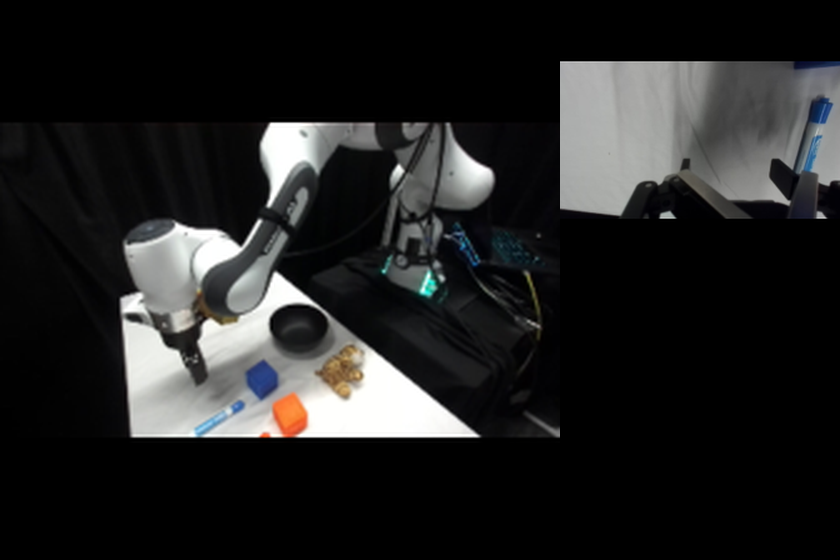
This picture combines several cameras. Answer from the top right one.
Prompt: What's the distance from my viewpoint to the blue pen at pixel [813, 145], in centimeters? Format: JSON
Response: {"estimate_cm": 19.8}

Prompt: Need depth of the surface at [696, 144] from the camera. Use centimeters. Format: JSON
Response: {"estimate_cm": 21.6}

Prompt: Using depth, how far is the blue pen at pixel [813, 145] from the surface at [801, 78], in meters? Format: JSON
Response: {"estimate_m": 0.087}

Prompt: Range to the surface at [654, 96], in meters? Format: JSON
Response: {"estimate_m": 0.197}

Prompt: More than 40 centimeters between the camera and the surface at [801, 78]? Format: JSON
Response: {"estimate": false}

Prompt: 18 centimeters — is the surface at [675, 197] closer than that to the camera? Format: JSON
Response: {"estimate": true}

